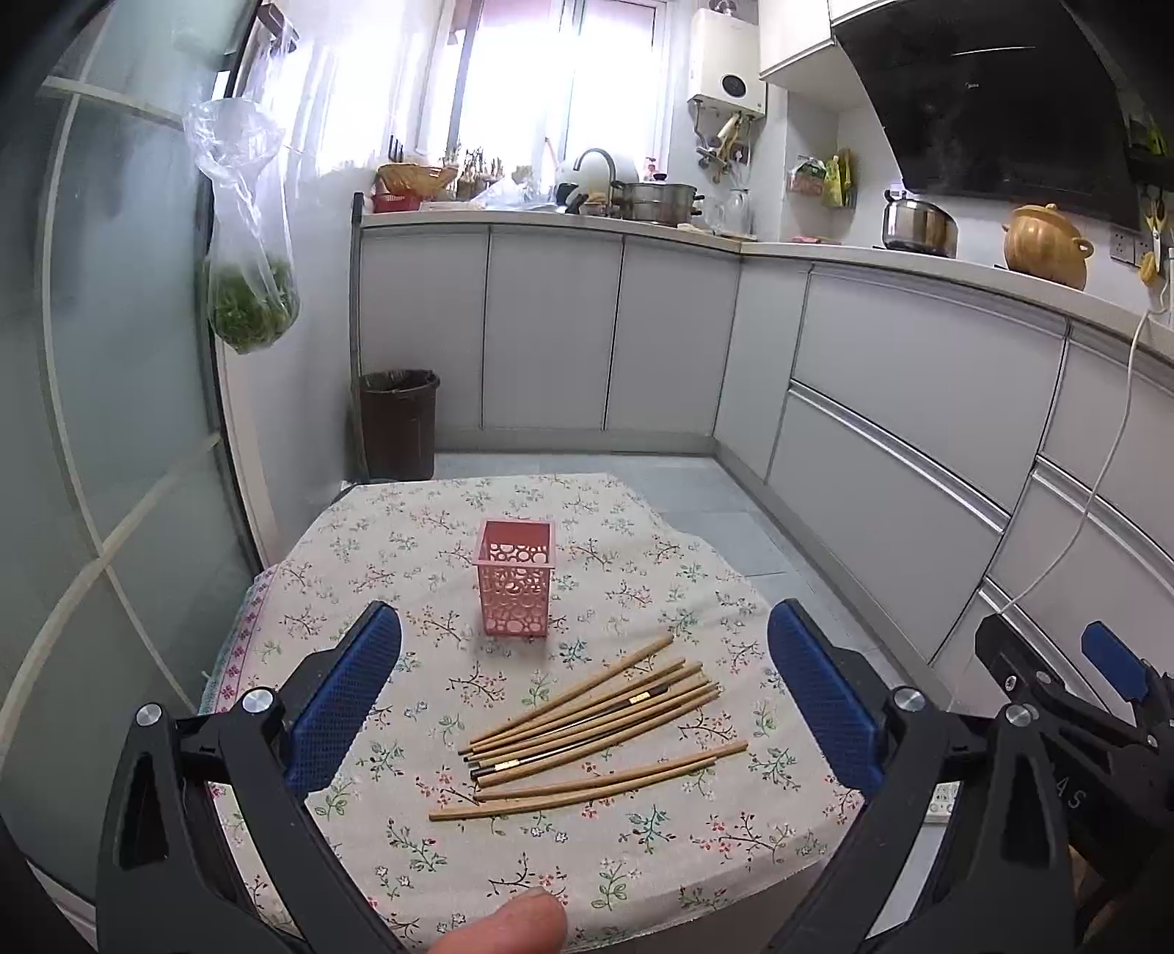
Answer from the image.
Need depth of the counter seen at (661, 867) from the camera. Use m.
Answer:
0.240 metres
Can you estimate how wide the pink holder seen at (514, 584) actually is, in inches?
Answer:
2.8 inches
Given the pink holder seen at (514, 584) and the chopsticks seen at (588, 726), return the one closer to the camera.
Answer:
the chopsticks
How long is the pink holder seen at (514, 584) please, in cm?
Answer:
12.7 centimetres
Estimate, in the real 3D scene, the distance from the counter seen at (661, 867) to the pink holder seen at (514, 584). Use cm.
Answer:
29.2 centimetres
